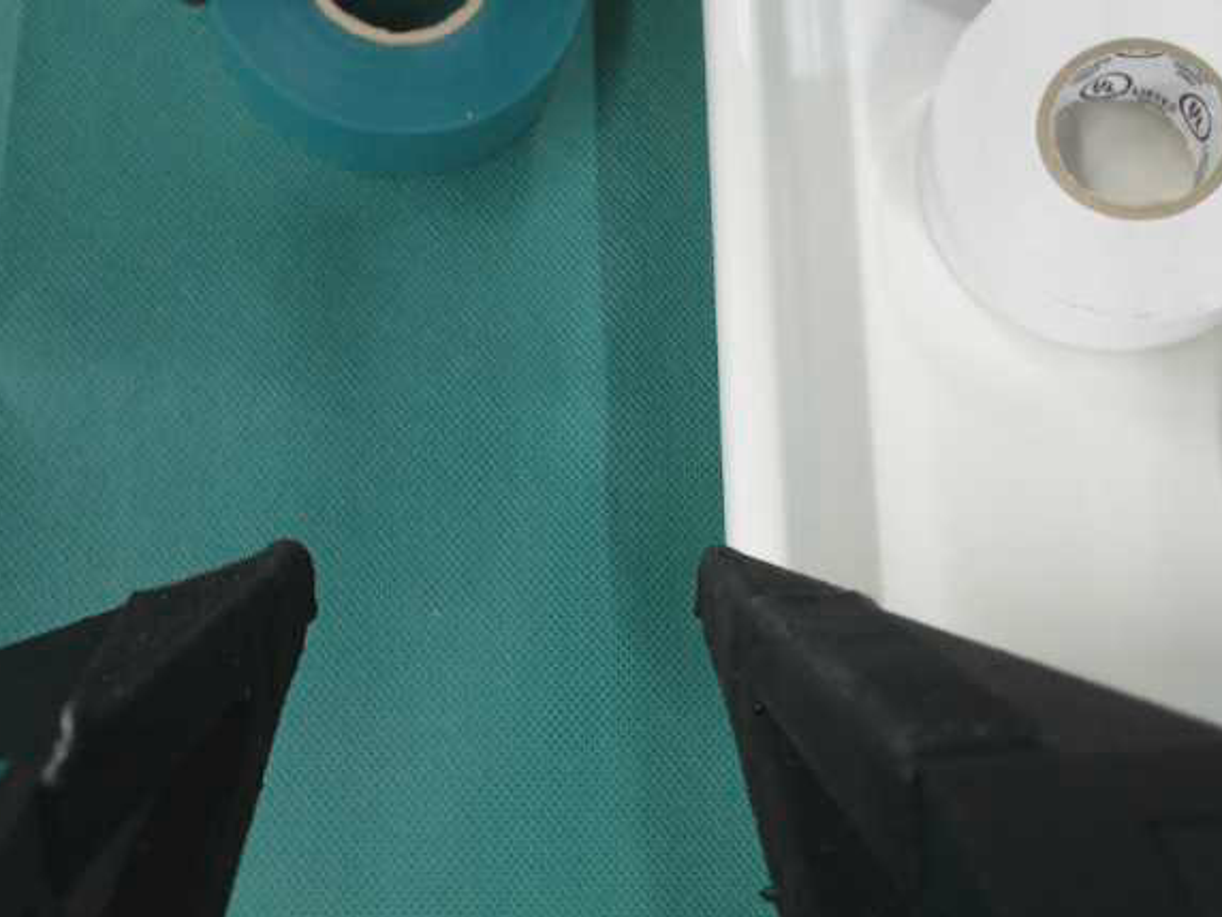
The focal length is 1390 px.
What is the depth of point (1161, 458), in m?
0.28
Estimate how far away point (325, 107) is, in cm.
25.4
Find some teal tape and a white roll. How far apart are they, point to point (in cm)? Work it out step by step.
Teal tape: pixel (421, 107), depth ~ 25.7 cm
White roll: pixel (1090, 268), depth ~ 25.7 cm
Offset in the image plane ~ 12.7 cm
Depth offset = 25.7 - 25.7 = 0.0 cm
Total distance = sqrt(offset in the image plane**2 + depth offset**2) = sqrt(12.7**2 + 0.0**2) = 12.7 cm
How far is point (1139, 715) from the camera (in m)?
0.10
